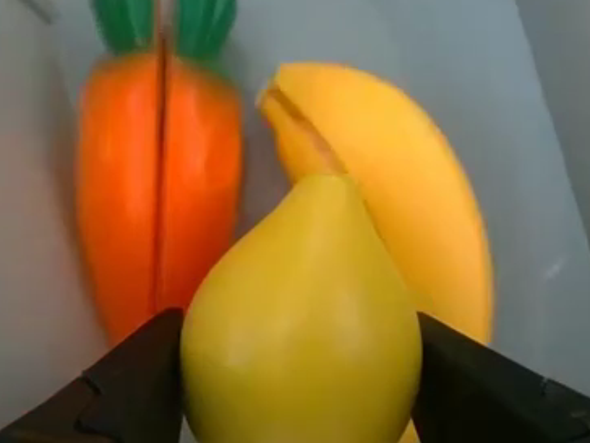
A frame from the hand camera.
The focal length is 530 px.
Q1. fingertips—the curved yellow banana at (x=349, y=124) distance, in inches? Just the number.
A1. 1.8

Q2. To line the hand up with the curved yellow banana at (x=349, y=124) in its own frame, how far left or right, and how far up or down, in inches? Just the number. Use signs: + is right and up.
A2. 0.3, 1.7

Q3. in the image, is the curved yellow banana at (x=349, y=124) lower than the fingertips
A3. no

